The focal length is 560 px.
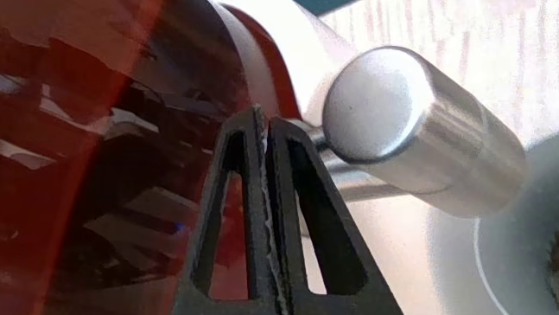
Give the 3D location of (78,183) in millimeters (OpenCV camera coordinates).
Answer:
(-49, 6, 133)

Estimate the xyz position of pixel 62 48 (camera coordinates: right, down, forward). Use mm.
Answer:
(-53, -26, 131)

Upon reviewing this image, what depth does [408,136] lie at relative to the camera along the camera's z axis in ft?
0.389

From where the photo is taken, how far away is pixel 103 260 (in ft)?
0.456

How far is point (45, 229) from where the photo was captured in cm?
12.7

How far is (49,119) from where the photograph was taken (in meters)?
0.128

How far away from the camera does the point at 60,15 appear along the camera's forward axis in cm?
13.1

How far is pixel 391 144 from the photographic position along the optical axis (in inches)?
4.73

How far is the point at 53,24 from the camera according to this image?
0.421ft

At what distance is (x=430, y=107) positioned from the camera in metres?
0.118
